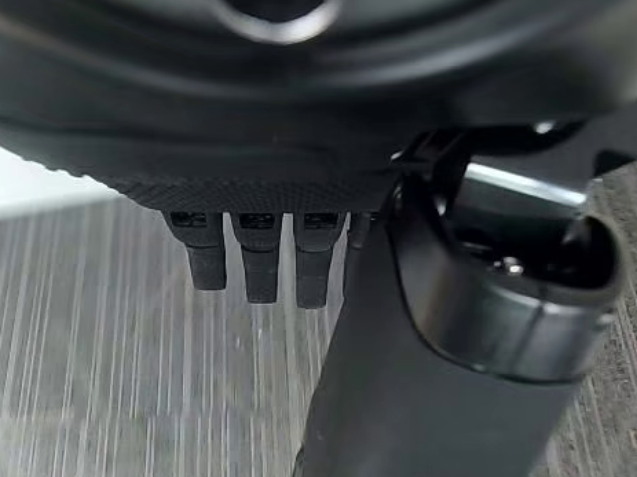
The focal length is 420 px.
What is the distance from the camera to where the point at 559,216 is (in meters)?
0.062

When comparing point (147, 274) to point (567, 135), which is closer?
point (567, 135)

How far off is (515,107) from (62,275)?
2.482ft

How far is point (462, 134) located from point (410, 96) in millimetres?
11

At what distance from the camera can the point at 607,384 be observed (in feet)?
1.594

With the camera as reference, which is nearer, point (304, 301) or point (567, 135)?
point (567, 135)

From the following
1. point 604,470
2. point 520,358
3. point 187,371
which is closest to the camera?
point 520,358

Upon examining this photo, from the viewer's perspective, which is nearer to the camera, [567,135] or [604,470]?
[567,135]

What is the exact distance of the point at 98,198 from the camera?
2.340 ft

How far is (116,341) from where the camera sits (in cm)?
60.6

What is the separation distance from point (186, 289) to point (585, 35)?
0.619 m

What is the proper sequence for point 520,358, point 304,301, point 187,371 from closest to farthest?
point 520,358 < point 304,301 < point 187,371

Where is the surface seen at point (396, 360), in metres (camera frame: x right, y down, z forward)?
(0.012, 0.019, 0.064)

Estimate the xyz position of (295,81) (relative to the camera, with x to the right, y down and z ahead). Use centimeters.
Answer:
(-0.3, -2.0, 5.6)

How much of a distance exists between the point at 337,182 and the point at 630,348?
0.578m

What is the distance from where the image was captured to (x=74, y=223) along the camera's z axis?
70.2cm

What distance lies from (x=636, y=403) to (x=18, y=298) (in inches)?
34.75

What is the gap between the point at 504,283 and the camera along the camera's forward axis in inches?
2.15

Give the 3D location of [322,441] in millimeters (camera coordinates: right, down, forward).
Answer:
(1, 41, 81)

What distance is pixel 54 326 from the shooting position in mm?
632

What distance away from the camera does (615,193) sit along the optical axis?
22.69 inches

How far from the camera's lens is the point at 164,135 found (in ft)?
0.204

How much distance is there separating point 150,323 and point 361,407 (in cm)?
60.5
